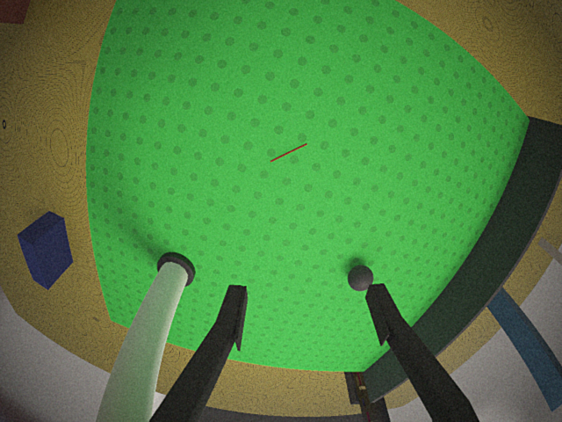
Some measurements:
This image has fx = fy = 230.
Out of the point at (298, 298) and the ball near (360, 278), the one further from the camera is the point at (298, 298).
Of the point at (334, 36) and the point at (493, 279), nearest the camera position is the point at (334, 36).
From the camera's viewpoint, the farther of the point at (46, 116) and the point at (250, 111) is the point at (46, 116).
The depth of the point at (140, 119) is 34 cm.
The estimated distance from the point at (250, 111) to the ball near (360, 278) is 37 cm.
